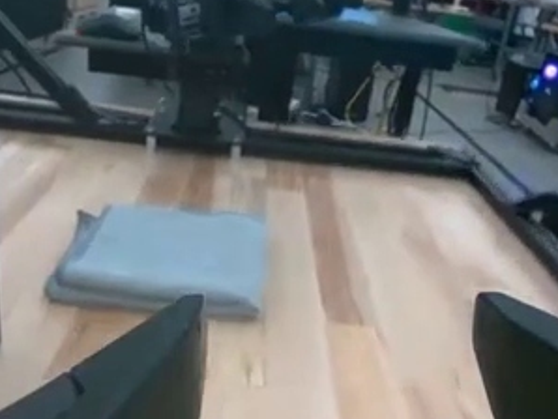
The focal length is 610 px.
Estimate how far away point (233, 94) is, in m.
0.778
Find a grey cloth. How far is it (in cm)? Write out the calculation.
Pixel: (150, 255)
Opposite edges: (67, 252), (265, 267)
Size in pixels = √((265 − 67)² + (267 − 252)²) = 199 px
Real size ≈ 15.2 cm
Depth = focal length × real size / size in pixels = 610 × 15.2 / 199 = 46.6 cm
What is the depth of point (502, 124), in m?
5.041
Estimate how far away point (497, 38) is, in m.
5.017
